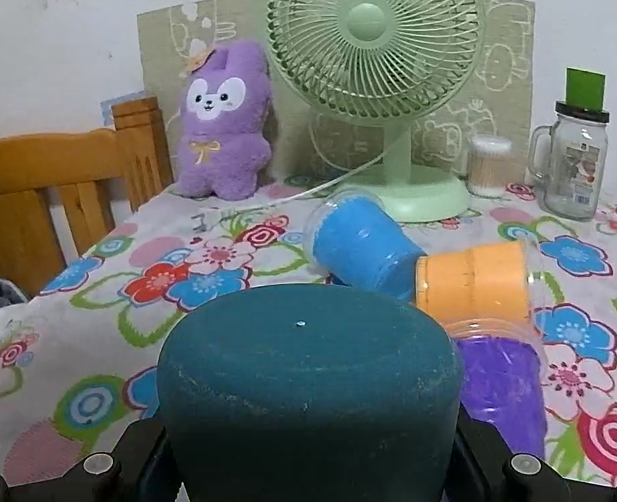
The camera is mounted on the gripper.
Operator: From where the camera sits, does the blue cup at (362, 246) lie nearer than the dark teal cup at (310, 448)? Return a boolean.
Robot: false
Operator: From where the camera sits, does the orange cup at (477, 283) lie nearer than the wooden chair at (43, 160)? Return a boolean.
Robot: true
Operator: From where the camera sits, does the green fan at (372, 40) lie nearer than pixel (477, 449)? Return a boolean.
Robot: false
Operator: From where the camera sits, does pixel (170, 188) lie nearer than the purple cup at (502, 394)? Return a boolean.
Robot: false
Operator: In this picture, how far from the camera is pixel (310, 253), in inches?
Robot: 15.1
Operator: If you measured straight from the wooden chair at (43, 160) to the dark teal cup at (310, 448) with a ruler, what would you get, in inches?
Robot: 30.7
